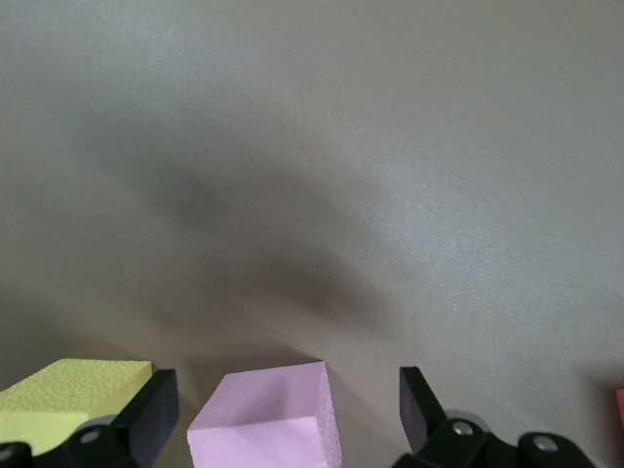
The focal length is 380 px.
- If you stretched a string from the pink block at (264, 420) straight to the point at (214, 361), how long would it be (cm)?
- 6.9 cm
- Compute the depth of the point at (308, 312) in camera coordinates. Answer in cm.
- 22.1 cm
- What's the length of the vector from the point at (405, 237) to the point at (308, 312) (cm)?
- 7.0 cm
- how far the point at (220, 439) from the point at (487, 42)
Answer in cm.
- 24.0 cm
